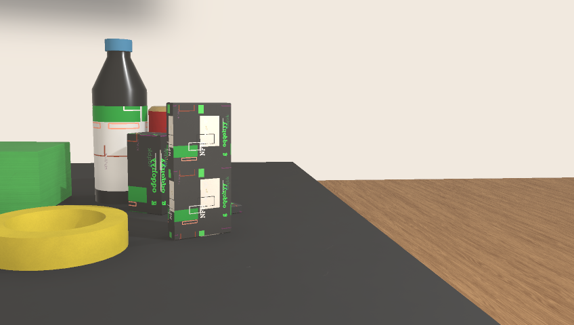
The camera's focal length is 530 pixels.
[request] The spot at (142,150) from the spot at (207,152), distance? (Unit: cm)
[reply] approximately 11.7 centimeters
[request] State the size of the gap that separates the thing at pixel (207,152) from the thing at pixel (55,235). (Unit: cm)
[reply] approximately 3.5 centimeters
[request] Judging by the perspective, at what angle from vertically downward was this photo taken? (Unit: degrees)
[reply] approximately 82 deg
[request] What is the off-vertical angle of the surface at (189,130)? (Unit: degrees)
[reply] approximately 0 deg
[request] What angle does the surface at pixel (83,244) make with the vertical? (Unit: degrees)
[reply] approximately 0 deg
